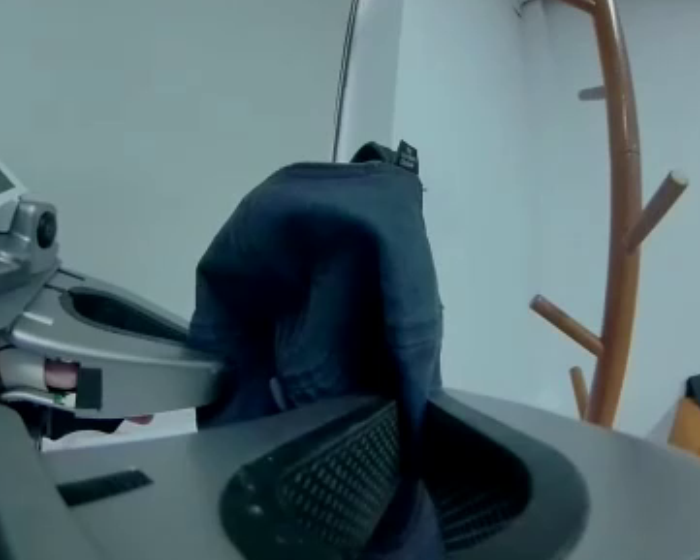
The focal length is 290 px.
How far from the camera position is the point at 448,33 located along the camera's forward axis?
774 millimetres

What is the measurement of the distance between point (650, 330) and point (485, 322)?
0.831 meters

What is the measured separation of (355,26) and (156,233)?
35.48 inches

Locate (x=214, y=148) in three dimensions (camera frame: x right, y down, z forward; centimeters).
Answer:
(-33.1, -30.1, 64.2)

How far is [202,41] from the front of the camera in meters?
0.567

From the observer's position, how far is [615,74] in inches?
7.07

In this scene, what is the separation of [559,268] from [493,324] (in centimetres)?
54.5

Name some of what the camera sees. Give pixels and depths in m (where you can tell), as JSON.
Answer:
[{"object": "coat stand", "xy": [615, 146], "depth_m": 0.198}, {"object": "cap", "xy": [318, 303]}]

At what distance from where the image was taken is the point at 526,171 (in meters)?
1.258

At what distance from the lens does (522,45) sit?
122.6 centimetres

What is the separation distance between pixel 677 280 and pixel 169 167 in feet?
6.059

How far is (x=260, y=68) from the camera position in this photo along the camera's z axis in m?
0.667

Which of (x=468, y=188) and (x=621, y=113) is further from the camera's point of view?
(x=468, y=188)

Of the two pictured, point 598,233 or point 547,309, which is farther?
point 598,233

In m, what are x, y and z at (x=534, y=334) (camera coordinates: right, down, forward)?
(0.970, 0.315, 1.367)

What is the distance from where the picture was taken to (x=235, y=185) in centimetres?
68.6

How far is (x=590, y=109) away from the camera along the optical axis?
102.5 centimetres

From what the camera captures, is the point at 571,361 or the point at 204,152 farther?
the point at 571,361
